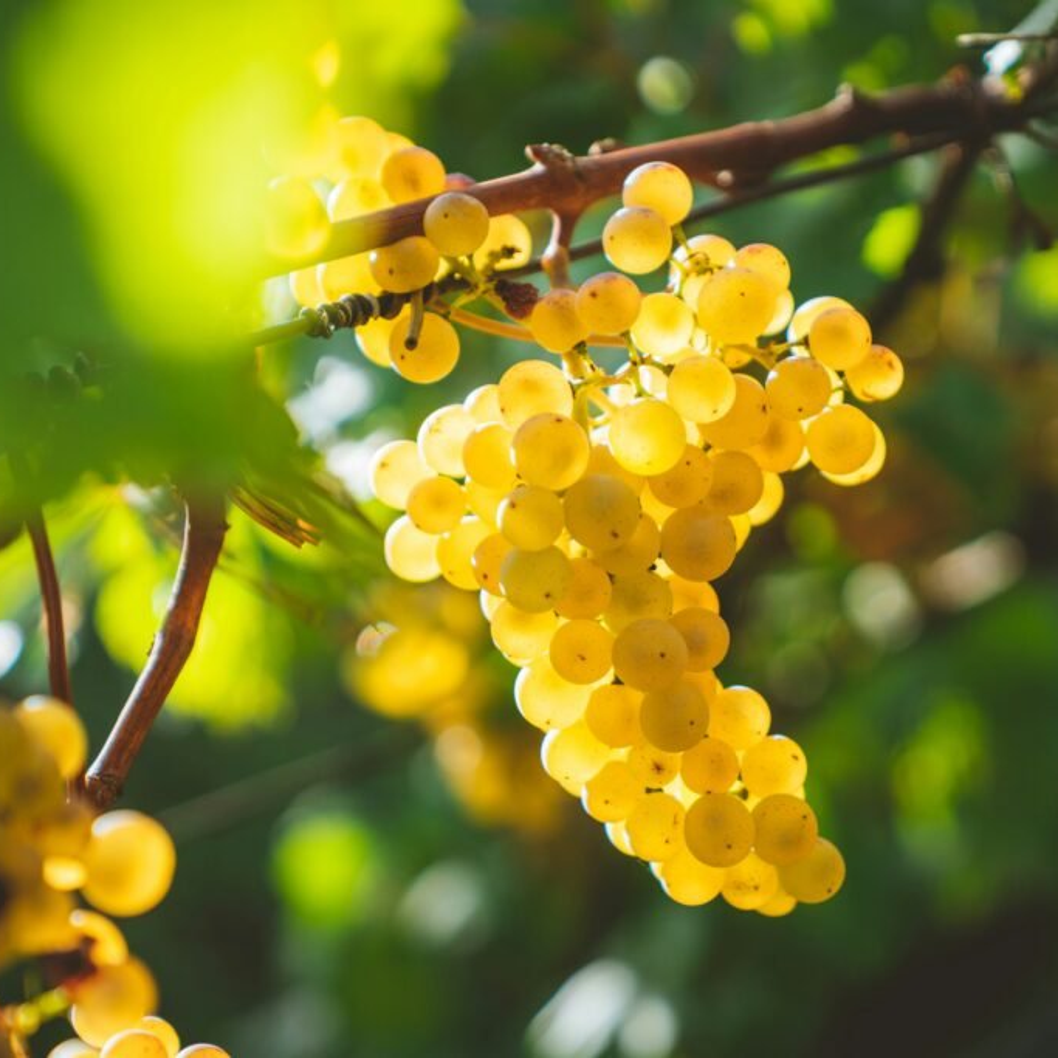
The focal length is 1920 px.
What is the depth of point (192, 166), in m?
0.27
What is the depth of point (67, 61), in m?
0.27
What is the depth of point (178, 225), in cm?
26.8
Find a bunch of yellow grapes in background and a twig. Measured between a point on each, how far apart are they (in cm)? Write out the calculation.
Bunch of yellow grapes in background: at (651, 532), depth ≈ 40.1 cm
Twig: at (161, 651), depth ≈ 40.4 cm
Gap across the image ≈ 10.6 cm
Depth gap = 40.4 − 40.1 = 0.3 cm
Distance = √(gap across the image² + depth gap²) = √(10.6² + 0.3²) = 10.6 cm
